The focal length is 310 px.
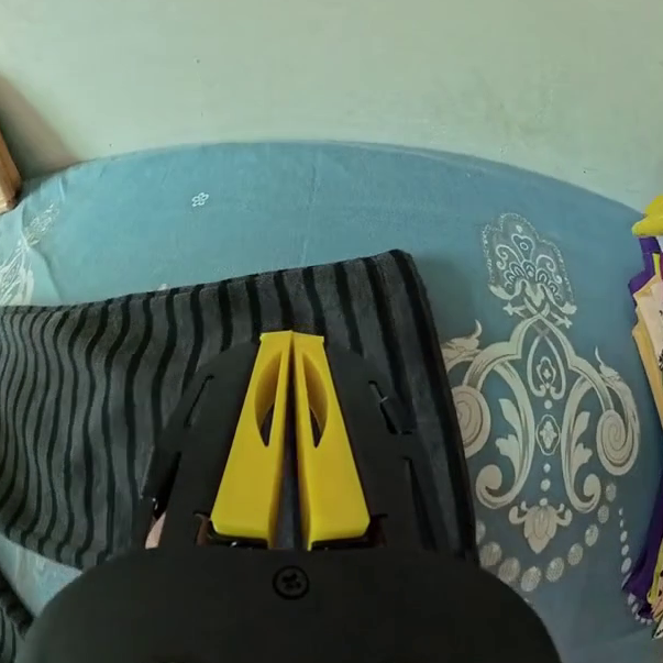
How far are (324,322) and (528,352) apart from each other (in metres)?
0.20

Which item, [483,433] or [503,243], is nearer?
[483,433]

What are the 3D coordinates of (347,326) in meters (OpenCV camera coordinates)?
(0.014, -0.005, 0.267)

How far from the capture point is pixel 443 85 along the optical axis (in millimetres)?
324

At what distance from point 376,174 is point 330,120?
127 mm

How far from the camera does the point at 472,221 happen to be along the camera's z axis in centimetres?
33.8

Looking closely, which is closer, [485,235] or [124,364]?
[124,364]

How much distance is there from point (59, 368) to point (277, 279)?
0.853 feet

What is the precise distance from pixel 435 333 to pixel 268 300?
0.15 metres

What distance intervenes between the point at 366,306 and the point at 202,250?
0.679 ft

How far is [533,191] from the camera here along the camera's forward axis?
369 millimetres

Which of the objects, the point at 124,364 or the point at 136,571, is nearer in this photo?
the point at 136,571

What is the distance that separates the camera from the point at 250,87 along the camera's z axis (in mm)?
368

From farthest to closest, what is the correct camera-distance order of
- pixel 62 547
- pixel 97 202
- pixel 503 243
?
pixel 97 202
pixel 503 243
pixel 62 547

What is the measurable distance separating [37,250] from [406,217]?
0.61 meters

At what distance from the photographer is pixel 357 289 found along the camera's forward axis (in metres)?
0.28

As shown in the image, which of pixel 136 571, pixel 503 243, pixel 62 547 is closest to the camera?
pixel 136 571

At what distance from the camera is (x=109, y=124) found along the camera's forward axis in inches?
16.67

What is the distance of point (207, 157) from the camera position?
42.0 centimetres

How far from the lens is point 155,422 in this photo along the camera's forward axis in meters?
0.23

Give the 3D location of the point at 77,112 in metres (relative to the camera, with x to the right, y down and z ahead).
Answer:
(-0.493, -0.458, 0.388)

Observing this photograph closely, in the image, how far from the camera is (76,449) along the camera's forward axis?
8.67 inches

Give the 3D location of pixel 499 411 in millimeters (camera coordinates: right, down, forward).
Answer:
(151, 69, 247)
